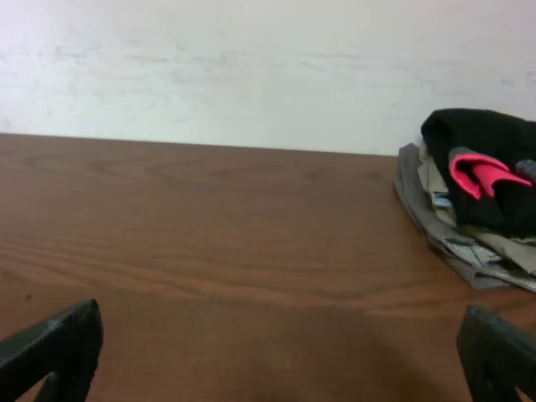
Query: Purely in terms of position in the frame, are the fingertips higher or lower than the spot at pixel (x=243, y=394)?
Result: The fingertips are higher in the frame.
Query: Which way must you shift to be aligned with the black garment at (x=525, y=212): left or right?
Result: My answer: right.
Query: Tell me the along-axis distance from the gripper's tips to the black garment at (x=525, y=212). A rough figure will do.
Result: The black garment at (x=525, y=212): 21 cm.
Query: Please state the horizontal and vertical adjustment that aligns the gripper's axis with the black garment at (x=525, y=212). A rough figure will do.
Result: It's 21 cm to the right and 7 cm down.
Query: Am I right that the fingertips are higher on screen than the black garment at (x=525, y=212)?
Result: No.
